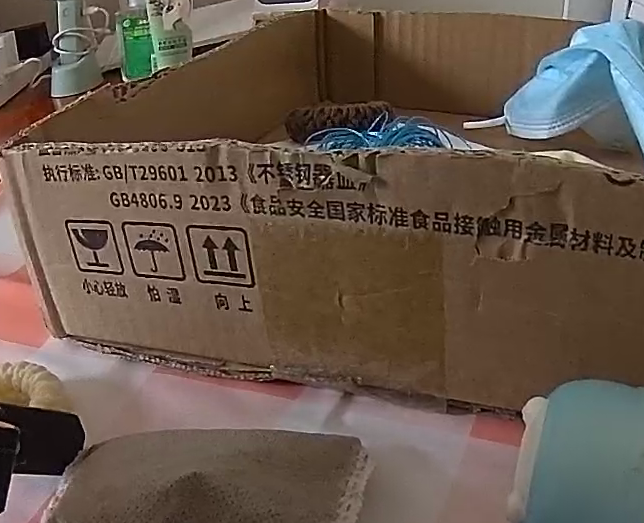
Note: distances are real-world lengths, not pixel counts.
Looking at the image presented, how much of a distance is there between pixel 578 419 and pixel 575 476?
13mm

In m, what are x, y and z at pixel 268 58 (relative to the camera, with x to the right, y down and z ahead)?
(-0.031, -0.109, 0.392)

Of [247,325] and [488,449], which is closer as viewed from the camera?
[488,449]

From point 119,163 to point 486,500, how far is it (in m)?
0.14

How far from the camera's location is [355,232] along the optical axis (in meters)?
0.20

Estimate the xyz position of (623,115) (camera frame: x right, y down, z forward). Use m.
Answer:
(0.134, -0.072, 0.321)

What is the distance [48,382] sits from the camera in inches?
9.11

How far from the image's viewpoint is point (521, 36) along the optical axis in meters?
0.39

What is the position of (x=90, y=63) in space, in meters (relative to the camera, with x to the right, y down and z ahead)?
(-0.271, -0.235, 0.817)

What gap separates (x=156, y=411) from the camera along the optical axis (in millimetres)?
234

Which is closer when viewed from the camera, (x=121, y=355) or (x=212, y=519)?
(x=212, y=519)

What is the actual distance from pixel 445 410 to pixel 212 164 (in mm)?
99

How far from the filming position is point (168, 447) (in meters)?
0.18

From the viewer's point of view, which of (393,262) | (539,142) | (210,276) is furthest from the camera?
(539,142)

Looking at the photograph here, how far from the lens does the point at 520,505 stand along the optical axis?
15.5cm

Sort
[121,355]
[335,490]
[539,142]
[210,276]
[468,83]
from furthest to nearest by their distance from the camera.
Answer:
[468,83] > [539,142] > [121,355] > [210,276] > [335,490]

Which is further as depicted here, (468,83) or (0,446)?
(468,83)

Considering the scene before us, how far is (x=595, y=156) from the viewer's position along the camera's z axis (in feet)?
1.14

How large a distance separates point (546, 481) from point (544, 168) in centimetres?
7.2

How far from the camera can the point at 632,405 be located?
0.15 m

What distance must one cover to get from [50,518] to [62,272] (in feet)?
0.35

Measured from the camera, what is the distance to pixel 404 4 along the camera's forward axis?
0.98 metres
